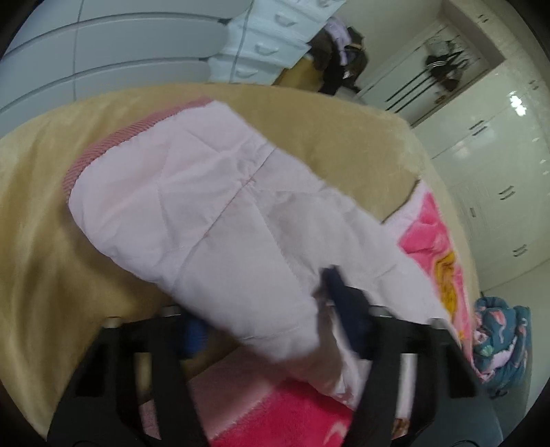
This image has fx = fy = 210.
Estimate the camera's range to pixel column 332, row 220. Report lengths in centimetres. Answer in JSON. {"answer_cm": 14.9}
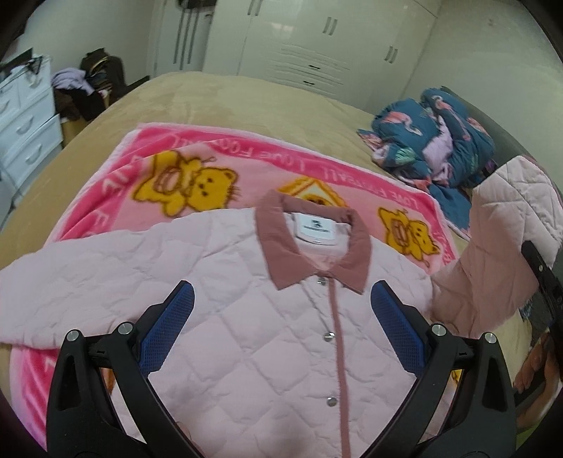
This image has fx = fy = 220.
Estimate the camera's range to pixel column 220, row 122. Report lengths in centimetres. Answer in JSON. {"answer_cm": 66.8}
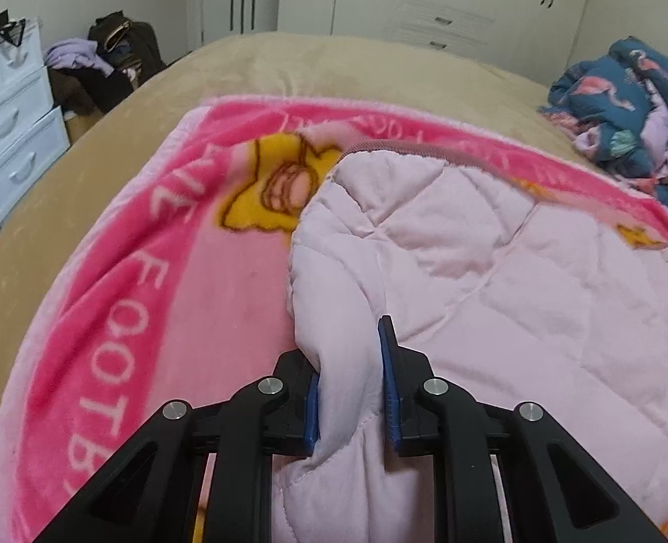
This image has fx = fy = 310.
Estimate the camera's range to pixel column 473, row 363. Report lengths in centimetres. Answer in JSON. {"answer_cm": 14.4}
